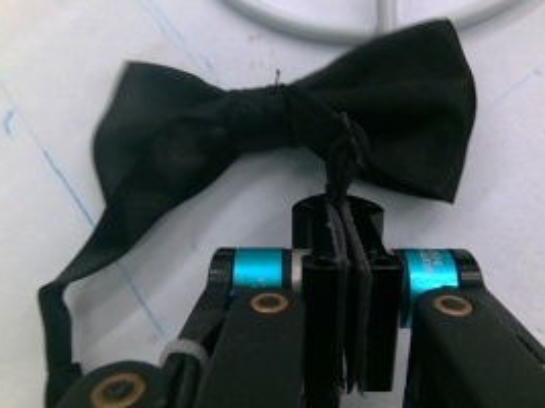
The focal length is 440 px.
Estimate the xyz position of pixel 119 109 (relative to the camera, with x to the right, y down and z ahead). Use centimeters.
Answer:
(-4.2, -2.6, 12.5)

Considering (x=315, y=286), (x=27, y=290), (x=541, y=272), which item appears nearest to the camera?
(x=315, y=286)

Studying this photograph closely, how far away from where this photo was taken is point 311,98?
0.307 feet

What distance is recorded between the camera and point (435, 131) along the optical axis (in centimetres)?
11.0

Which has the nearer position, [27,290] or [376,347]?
[376,347]

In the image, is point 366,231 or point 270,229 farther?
point 270,229

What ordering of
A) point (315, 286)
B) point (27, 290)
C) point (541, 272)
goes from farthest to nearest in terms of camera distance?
1. point (27, 290)
2. point (541, 272)
3. point (315, 286)

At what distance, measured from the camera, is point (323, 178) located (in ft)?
0.40

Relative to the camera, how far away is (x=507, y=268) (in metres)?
0.11

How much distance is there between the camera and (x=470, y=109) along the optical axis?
0.11m

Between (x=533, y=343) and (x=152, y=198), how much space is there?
0.09 m

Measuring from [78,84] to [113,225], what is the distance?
5.2 cm

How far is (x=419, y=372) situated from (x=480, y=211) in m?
0.06

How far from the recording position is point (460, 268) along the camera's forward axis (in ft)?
0.26

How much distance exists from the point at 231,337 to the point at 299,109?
0.05 meters

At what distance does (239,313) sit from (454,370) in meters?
0.03

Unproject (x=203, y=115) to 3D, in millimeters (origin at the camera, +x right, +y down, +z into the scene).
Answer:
(-18, -23, 116)

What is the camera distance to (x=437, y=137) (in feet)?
0.36

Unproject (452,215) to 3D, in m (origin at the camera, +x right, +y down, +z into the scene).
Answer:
(0.047, 0.003, 0.114)

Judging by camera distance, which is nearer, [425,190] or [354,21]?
[425,190]

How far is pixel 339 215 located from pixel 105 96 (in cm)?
9.0

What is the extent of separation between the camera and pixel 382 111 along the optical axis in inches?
4.40

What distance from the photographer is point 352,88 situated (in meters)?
0.11
